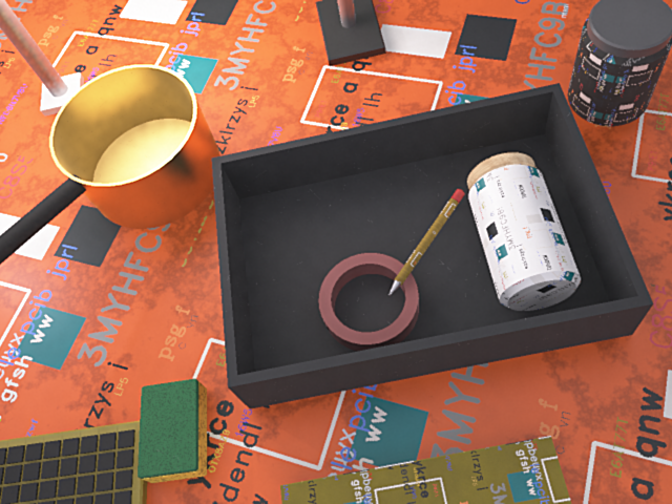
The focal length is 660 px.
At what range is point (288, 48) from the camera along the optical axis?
88.2 centimetres

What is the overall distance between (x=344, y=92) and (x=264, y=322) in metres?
0.320

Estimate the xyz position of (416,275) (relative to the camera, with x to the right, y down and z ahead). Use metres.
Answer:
(0.085, 0.025, 0.693)

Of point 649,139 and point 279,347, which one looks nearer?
point 279,347

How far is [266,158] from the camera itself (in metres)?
0.715

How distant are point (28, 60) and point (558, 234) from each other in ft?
2.182

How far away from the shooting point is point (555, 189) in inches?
28.23

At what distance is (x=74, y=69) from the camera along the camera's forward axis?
925 mm

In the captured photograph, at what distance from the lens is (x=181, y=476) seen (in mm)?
619

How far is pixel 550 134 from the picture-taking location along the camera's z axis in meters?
0.730

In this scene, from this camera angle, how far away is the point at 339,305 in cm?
69.1

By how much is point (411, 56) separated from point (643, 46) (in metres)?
0.291

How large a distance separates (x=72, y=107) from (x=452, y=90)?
1.482 feet

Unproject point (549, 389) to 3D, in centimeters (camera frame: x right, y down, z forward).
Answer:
(20.2, 12.9, 62.1)

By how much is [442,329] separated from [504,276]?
8.8 centimetres

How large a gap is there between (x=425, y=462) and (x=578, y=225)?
0.298 m

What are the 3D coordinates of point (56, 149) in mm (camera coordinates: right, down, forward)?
(-313, -115, 739)

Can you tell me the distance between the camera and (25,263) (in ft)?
2.561

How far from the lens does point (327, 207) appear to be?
750mm
